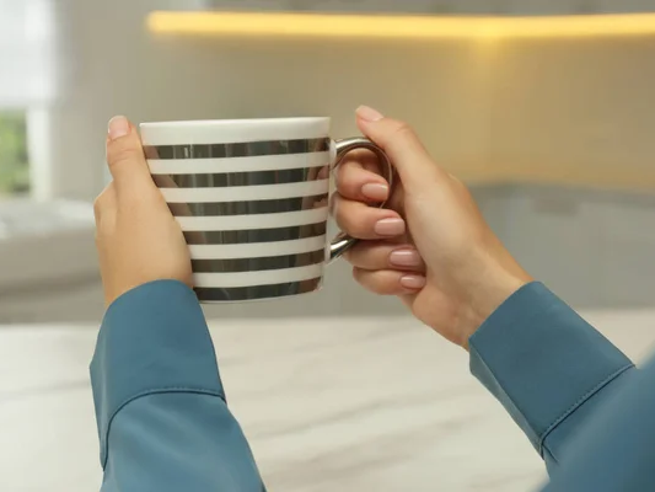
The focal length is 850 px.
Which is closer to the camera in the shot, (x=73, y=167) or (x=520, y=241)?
(x=73, y=167)

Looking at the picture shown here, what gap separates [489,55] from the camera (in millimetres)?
3157

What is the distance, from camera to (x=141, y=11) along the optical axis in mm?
2340

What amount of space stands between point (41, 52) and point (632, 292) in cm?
185

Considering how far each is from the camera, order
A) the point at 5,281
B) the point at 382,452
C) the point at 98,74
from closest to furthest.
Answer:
1. the point at 382,452
2. the point at 5,281
3. the point at 98,74

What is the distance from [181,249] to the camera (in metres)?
0.50

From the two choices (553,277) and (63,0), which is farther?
(553,277)

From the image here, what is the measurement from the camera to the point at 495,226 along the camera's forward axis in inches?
117

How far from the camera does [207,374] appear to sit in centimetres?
45

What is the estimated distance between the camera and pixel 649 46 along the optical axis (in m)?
2.63

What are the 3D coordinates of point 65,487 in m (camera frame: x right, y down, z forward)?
(-0.16, 0.15, 0.52)

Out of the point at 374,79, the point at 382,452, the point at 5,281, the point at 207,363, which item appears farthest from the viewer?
the point at 374,79

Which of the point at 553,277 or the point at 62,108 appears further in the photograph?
the point at 553,277

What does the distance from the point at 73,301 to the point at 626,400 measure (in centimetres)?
200

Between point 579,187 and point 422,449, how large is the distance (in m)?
2.32

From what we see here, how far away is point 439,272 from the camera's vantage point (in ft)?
2.31

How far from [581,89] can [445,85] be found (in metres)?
0.49

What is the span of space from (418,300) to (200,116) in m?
1.85

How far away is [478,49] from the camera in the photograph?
3.14 meters

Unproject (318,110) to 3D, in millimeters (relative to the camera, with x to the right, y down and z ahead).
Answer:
(-27, -433, 2710)

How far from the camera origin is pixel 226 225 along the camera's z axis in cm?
50

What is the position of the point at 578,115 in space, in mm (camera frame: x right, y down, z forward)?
(847, -442, 2865)

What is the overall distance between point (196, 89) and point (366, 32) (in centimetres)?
66
